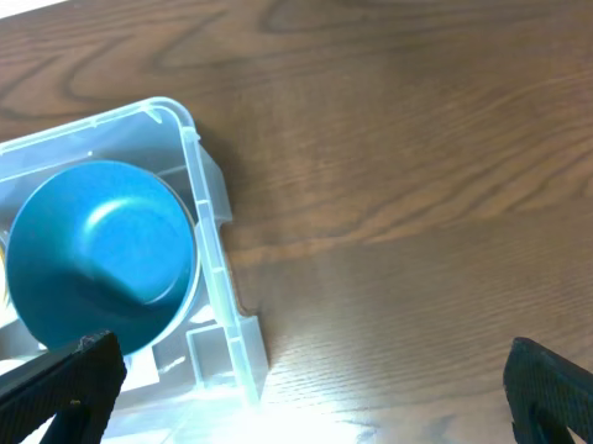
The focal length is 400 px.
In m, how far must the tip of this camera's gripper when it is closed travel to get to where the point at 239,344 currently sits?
0.202

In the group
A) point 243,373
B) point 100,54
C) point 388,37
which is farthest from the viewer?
point 100,54

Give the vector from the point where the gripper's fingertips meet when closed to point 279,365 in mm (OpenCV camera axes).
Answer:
(-19, 112, 314)

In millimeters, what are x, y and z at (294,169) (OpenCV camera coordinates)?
(-2, -55, 423)

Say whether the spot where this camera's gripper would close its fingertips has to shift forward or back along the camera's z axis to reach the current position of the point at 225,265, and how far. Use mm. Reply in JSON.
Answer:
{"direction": "forward", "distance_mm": 200}

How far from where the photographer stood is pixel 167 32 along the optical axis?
0.453m

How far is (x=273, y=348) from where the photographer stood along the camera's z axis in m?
0.411

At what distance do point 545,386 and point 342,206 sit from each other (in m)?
0.342

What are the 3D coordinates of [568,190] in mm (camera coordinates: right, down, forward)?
(270, -31, 387)

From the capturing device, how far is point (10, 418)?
0.066 meters

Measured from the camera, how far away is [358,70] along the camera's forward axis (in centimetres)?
42.3

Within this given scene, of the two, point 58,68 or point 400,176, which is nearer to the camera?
point 400,176

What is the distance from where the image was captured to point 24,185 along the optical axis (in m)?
0.370

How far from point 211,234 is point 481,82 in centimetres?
31.6

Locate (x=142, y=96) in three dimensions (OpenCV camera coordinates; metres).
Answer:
(-0.172, -0.140, 0.451)

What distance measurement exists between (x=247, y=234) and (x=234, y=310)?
143mm

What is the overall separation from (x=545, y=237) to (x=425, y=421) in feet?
0.708

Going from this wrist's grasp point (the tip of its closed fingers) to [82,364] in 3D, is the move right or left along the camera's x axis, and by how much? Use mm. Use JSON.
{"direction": "left", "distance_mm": 47}

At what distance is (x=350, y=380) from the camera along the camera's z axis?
0.399 m

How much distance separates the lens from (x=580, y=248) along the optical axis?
15.01 inches

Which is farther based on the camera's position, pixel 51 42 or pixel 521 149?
pixel 51 42

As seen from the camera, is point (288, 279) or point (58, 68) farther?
point (58, 68)

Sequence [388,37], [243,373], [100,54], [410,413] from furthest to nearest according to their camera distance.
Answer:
[100,54] > [388,37] > [410,413] > [243,373]

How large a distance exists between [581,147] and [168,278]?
428 mm

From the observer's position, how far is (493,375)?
0.383 metres

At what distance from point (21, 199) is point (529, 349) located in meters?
0.448

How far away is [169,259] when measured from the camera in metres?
0.394
